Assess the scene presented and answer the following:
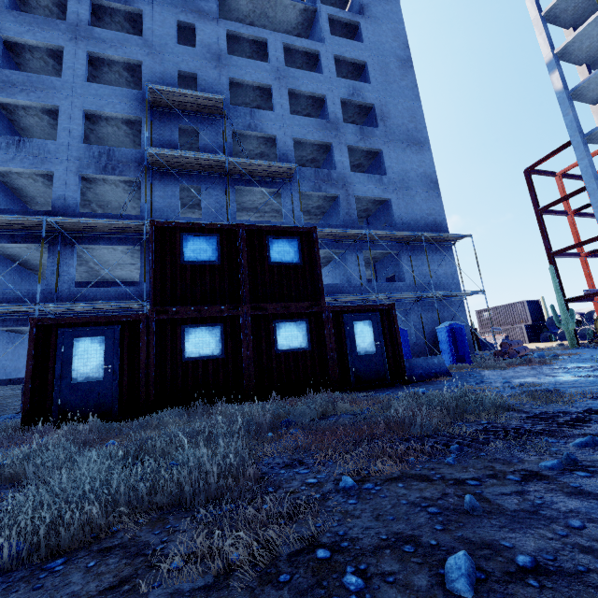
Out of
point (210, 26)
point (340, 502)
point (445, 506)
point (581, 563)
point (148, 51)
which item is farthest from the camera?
point (210, 26)

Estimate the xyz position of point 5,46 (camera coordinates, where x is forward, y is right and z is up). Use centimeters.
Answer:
(1711, -1682, 1446)

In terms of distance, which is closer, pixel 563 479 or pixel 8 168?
pixel 563 479

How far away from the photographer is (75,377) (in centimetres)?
699

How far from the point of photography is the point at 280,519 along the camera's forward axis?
79.3 inches

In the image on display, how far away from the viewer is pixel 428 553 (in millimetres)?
1529

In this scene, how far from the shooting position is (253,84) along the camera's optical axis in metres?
20.4

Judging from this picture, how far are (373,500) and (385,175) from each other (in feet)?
75.6

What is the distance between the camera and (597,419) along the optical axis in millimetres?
3605

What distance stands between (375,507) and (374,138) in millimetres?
24586

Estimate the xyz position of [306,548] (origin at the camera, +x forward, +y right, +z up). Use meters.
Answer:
(1.67, 0.04, -1.39)

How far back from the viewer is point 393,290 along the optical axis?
19.6 meters

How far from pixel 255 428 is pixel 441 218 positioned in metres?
22.6

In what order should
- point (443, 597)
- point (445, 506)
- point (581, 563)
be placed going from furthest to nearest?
point (445, 506), point (581, 563), point (443, 597)

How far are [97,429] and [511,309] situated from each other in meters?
39.2

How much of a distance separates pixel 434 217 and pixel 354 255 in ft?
25.0

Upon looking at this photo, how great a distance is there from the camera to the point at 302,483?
256 centimetres

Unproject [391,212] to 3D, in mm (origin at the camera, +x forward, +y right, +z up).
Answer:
(21344, 6570, 6170)

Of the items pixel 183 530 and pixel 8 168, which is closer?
pixel 183 530

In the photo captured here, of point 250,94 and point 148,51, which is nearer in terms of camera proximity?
point 148,51

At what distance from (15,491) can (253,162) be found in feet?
55.0

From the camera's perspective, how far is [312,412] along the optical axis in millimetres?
5301

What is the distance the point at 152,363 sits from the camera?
7445 millimetres
